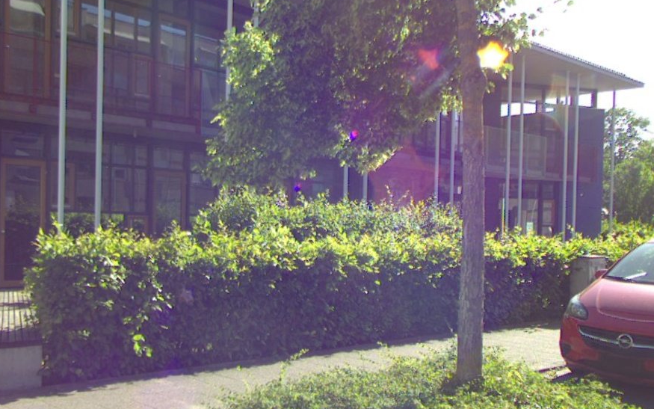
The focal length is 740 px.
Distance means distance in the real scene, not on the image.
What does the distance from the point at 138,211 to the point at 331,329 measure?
899 centimetres

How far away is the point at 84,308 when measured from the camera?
20.5 ft

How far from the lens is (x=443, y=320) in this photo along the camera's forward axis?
10390 mm

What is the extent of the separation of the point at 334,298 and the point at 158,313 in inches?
104

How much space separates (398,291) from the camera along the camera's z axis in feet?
31.7

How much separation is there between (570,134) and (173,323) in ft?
74.0

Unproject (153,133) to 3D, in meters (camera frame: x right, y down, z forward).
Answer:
(-3.92, -1.54, 16.45)

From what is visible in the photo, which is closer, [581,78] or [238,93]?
[238,93]

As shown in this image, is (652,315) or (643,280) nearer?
(652,315)

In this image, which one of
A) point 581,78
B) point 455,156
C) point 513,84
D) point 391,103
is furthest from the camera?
point 513,84

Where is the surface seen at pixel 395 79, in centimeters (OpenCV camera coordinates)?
(57, -104, 660)

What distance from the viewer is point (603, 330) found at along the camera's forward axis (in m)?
7.73

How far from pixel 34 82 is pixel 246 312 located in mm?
7683

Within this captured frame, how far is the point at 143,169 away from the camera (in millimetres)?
18876

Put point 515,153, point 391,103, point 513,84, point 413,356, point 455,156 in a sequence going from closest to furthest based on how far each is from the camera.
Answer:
point 391,103, point 413,356, point 455,156, point 515,153, point 513,84

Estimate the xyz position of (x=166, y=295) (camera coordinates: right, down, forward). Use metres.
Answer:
(-1.53, 0.83, 6.89)

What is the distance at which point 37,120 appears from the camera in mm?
14346

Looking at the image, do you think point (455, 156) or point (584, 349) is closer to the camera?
point (584, 349)

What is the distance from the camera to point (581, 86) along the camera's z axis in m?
27.6

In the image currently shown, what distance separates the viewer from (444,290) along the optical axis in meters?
10.4

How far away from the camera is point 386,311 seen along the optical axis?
9.48 metres

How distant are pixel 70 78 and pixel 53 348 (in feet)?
28.2

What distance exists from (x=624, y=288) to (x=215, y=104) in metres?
4.39
